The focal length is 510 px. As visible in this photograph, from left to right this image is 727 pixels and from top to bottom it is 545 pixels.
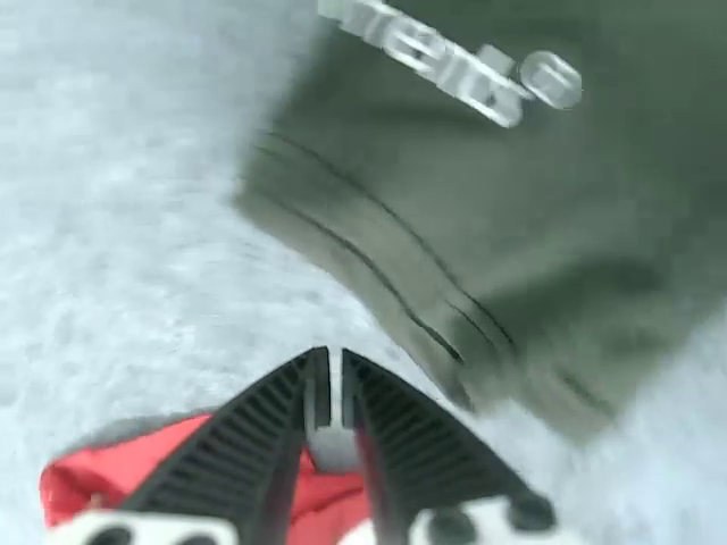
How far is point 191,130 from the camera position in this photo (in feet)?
0.634

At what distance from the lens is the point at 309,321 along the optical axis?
20.7 cm

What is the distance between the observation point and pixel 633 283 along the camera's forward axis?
0.539ft

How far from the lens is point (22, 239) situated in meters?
0.224

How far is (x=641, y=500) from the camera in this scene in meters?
0.199

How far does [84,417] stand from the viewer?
0.248m

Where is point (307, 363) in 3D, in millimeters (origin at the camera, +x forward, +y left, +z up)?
(123, 13, -22)

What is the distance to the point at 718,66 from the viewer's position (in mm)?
154

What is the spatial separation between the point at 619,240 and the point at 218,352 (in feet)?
0.525

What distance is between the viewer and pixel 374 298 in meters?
0.190

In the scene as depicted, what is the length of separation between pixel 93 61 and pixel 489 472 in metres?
0.197

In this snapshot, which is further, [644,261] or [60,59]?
[60,59]

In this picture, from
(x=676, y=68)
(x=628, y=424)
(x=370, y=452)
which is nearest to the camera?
(x=370, y=452)

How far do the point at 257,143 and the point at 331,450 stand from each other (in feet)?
0.430

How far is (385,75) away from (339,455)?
0.154 m

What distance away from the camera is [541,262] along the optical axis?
0.169 metres

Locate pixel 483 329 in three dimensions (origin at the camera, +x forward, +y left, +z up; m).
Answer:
(0.177, -0.042, -0.019)

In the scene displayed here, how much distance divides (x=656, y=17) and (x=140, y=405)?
25.1 cm

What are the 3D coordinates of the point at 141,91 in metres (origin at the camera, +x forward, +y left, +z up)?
(0.192, 0.082, 0.068)

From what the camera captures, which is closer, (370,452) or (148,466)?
(370,452)

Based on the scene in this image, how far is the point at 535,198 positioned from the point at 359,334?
0.084 metres

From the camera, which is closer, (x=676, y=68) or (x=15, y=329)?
(x=676, y=68)

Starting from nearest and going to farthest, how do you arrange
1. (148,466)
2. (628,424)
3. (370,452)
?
(370,452) < (628,424) < (148,466)
